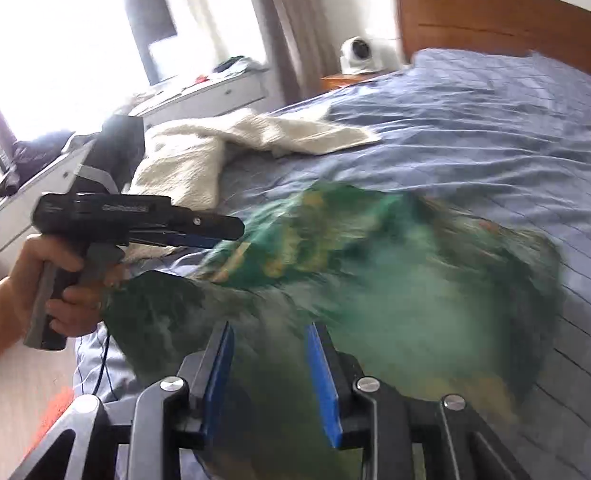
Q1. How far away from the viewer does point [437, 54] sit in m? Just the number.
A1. 1.1

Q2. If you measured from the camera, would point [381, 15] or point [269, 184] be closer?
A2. point [269, 184]

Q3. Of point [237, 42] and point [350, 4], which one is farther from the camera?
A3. point [237, 42]

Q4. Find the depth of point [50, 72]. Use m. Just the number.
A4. 1.4

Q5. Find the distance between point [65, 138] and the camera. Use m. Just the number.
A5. 1.4

